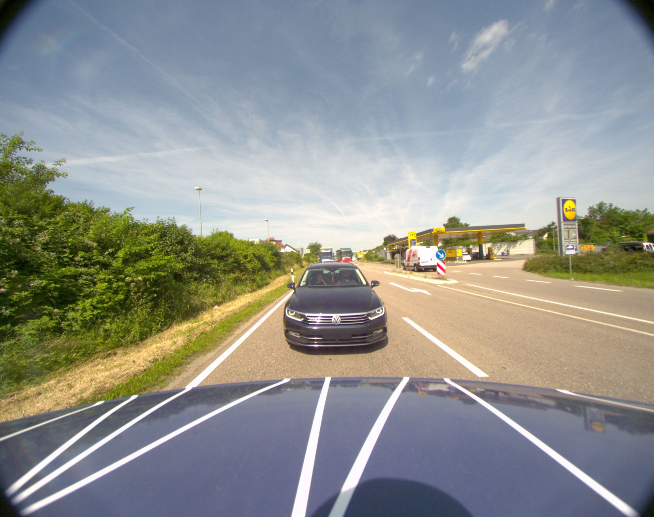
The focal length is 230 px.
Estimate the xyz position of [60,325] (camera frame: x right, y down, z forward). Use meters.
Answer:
(-6.14, 1.54, 5.35)

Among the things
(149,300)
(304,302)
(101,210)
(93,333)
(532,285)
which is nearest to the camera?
(304,302)

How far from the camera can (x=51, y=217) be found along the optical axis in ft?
21.9

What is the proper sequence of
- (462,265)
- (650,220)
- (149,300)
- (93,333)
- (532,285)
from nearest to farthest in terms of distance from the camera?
(93,333), (149,300), (532,285), (462,265), (650,220)

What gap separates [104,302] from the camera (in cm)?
590

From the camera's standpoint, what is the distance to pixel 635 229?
56187 mm

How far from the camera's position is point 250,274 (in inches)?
638

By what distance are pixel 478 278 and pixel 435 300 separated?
369 inches

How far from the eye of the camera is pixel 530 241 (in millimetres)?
48996

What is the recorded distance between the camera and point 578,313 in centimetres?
618

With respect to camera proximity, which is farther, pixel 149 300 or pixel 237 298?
pixel 237 298

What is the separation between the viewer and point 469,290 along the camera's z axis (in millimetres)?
10492

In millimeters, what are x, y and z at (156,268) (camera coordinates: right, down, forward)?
(-4984, 292, 6787)

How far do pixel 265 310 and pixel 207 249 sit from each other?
777 centimetres

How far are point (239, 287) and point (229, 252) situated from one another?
2.32 metres

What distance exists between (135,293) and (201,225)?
17786mm

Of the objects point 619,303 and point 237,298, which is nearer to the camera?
point 619,303

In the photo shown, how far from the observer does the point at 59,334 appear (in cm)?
521

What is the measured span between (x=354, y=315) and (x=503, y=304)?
660 cm

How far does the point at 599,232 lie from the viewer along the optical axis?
53922 mm

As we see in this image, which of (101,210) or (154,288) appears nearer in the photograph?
(154,288)

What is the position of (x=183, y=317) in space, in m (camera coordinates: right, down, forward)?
(-5.06, 2.07, 8.16)

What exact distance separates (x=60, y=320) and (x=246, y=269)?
1170 cm
